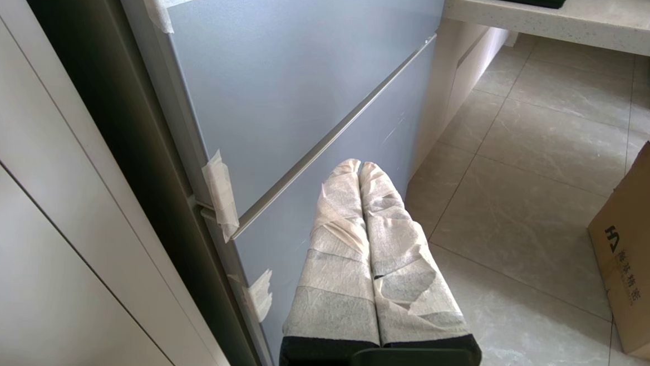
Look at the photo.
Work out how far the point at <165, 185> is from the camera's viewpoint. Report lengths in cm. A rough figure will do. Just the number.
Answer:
32
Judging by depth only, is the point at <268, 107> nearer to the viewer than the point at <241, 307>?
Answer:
Yep.
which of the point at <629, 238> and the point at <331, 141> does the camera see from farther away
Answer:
point at <629, 238>
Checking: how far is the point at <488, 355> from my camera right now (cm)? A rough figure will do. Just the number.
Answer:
101
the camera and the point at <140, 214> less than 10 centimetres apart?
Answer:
Nope.
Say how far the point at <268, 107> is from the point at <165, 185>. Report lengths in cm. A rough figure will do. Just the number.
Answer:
12
